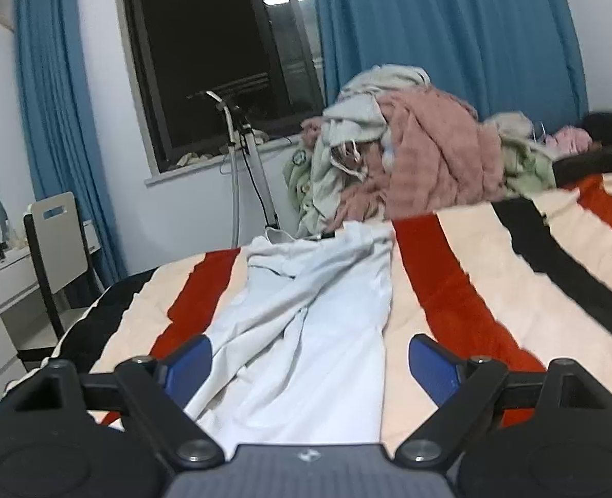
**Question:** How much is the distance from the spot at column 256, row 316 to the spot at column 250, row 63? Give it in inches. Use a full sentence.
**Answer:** Measured in 3D, the distance from the spot at column 256, row 316 to the spot at column 250, row 63 is 68.4in.

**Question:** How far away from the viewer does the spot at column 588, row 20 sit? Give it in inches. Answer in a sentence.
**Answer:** The camera's distance to the spot at column 588, row 20 comes out to 51.5in.

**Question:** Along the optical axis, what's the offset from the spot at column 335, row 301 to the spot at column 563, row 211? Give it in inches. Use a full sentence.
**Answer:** How much farther the spot at column 563, row 211 is than the spot at column 335, row 301 from the camera: 3.9in.

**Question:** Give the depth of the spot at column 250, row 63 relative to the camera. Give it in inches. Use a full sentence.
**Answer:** Measured from the camera, the spot at column 250, row 63 is 72.6in away.

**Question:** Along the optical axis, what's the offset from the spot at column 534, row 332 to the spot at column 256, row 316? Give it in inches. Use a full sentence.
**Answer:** In this image, the spot at column 256, row 316 is behind the spot at column 534, row 332 by roughly 5.0in.

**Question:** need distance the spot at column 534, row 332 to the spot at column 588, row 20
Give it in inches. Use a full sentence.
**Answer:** The spot at column 588, row 20 lies at a distance from the spot at column 534, row 332 of about 79.0in.

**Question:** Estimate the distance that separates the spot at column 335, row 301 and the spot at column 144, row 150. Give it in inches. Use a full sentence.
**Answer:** The distance of the spot at column 335, row 301 from the spot at column 144, row 150 is about 68.2in.

